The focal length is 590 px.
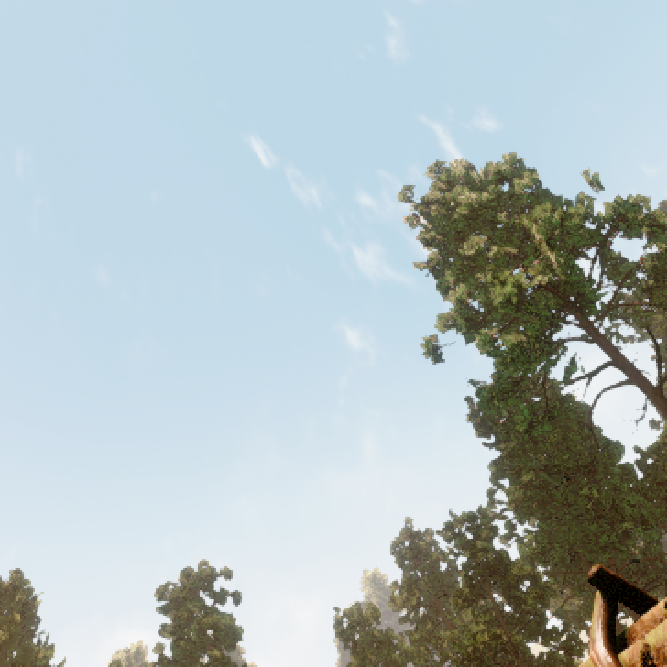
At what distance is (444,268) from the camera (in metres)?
49.1

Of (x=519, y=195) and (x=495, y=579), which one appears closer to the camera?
(x=495, y=579)

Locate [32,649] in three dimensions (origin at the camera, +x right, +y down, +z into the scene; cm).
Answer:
(-1985, 2149, 4329)

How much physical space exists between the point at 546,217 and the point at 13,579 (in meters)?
46.7

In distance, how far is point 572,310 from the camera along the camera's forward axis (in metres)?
39.7

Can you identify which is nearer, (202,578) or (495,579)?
(495,579)

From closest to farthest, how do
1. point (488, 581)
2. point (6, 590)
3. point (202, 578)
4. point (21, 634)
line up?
point (488, 581), point (21, 634), point (6, 590), point (202, 578)

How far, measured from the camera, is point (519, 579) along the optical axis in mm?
38948

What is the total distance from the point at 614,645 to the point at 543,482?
4376 centimetres

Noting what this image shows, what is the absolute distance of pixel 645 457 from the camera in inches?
1671

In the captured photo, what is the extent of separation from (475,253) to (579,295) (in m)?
10.3

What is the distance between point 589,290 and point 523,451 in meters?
15.7

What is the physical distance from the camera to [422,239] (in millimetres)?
51869

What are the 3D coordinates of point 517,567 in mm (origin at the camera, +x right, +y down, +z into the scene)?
(12357, 15384, 36952)

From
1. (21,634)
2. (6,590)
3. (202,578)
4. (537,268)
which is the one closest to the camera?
(537,268)

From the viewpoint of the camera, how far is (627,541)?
39.3m

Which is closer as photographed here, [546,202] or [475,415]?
[546,202]

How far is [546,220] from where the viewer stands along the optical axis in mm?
37075

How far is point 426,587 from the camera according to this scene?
50.5m

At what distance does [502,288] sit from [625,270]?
39.5ft

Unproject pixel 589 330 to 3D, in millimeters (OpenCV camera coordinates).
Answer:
(18639, -236, 39871)

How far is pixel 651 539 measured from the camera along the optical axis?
3648 centimetres

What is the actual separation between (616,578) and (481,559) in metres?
37.7
